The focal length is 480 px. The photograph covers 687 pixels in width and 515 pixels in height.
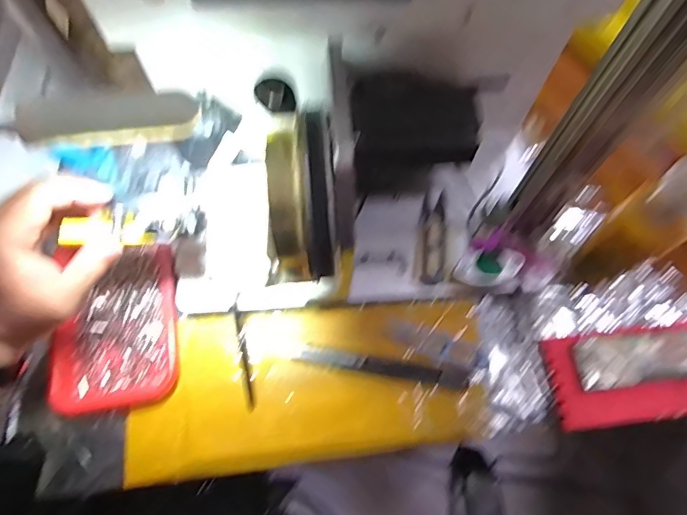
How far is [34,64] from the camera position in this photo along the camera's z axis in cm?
46.3

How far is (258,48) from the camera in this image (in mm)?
416

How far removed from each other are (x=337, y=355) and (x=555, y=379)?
196mm

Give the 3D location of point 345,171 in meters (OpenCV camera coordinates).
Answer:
(0.001, -0.051, 0.281)

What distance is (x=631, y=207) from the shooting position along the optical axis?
1.264 ft

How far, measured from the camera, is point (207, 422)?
412 mm

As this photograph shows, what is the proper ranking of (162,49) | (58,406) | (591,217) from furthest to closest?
(591,217)
(58,406)
(162,49)

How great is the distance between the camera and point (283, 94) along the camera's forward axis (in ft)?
0.998

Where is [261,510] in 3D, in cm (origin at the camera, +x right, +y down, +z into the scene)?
(-9.0, 27.7, 52.4)

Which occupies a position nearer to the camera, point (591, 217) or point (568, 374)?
point (568, 374)

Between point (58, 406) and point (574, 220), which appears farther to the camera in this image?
point (574, 220)

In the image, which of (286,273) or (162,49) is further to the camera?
(162,49)

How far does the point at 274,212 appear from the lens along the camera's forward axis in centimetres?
29.8

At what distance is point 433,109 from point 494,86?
0.064 metres

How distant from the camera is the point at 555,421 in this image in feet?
1.377

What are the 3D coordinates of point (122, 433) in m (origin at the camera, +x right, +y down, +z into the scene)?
(-0.195, 0.155, 0.420)

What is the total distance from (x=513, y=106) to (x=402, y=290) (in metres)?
0.206

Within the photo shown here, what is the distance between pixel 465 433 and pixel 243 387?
7.91 inches

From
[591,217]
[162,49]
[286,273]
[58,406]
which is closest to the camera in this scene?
[286,273]

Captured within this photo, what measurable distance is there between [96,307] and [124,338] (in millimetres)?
41

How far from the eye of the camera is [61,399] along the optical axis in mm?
408

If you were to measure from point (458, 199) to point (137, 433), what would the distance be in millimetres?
365

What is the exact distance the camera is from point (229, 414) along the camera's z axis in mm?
415
